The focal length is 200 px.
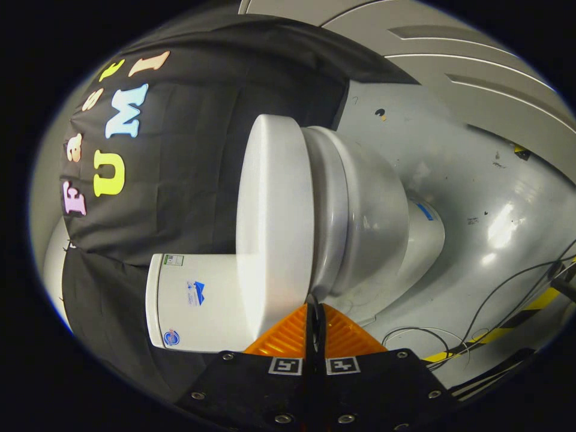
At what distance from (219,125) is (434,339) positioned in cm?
125.3

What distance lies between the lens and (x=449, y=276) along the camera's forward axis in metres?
0.319

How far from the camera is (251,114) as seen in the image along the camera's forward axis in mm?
855

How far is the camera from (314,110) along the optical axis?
900 millimetres

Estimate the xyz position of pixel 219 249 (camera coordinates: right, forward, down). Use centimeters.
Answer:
(-43.4, 117.2, 23.7)

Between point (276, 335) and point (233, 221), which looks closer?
point (276, 335)

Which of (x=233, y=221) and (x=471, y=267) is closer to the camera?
(x=471, y=267)

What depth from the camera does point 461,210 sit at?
32.0 centimetres

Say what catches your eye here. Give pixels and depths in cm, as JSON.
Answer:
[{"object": "tank", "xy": [193, 303], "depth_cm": 41.8}]

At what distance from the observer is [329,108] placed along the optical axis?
2.968 feet

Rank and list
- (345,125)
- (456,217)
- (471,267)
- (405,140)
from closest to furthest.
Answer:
(471,267) → (456,217) → (405,140) → (345,125)

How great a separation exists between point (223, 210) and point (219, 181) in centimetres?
18.9

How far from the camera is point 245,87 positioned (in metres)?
0.771

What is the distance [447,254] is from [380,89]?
0.750m

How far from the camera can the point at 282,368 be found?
5.9cm

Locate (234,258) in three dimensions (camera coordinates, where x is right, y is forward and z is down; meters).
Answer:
(-0.164, 0.569, 0.143)

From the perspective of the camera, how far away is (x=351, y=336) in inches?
3.31

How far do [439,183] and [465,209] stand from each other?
0.105m
